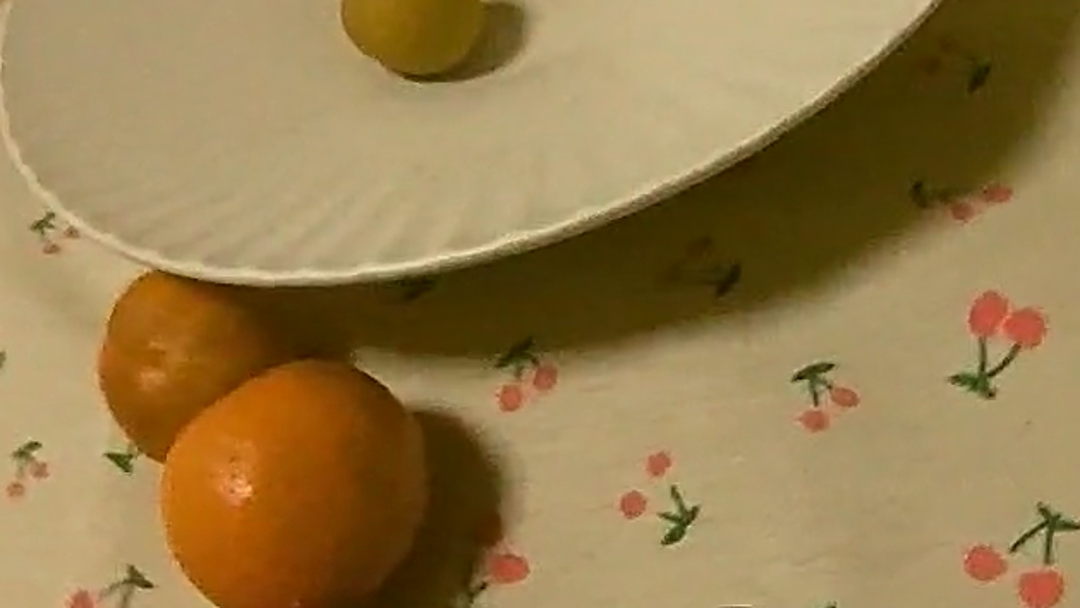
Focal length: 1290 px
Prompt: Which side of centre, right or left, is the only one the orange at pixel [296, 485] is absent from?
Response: right

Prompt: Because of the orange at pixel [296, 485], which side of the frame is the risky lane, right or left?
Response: left

